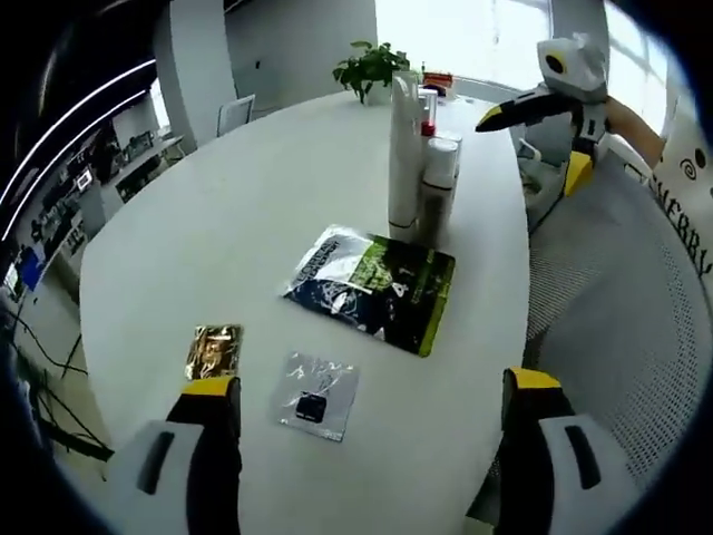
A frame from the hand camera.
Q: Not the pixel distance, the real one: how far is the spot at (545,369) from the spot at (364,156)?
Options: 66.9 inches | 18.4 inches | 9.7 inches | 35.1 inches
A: 18.4 inches
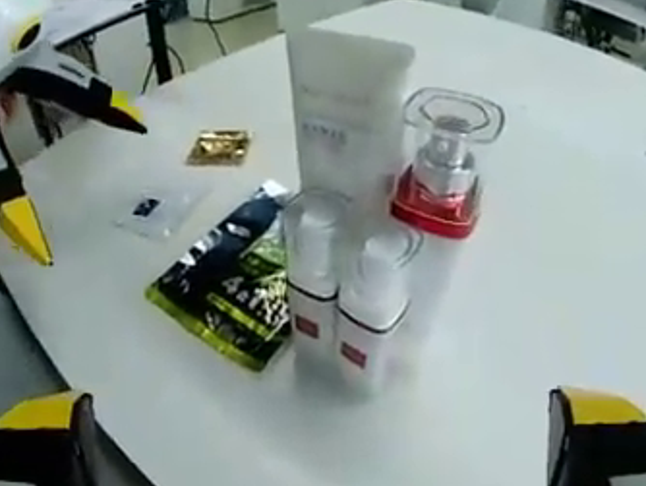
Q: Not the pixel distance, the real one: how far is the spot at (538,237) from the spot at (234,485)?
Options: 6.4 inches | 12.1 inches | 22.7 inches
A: 12.1 inches
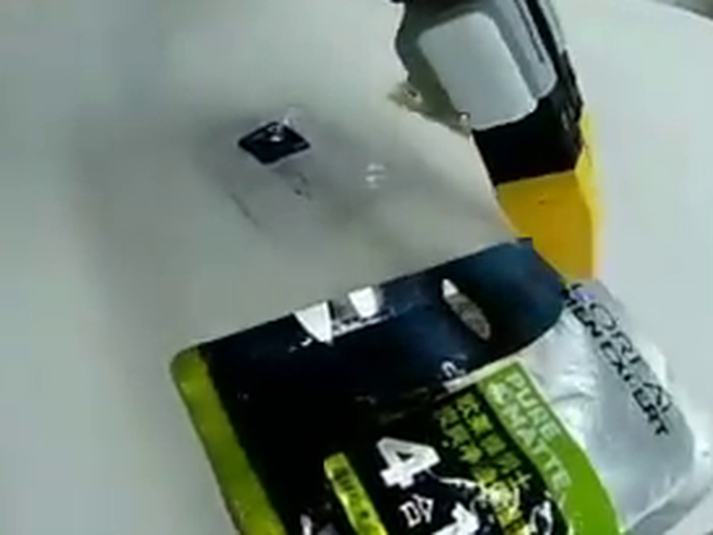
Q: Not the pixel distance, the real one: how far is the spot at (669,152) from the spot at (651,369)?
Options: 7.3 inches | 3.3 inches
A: 7.3 inches
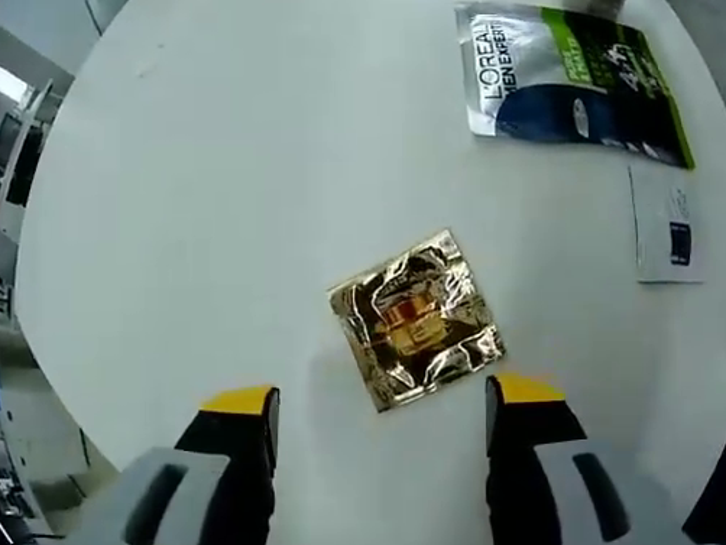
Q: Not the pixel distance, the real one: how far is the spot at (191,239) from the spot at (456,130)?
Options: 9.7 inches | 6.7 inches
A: 6.7 inches
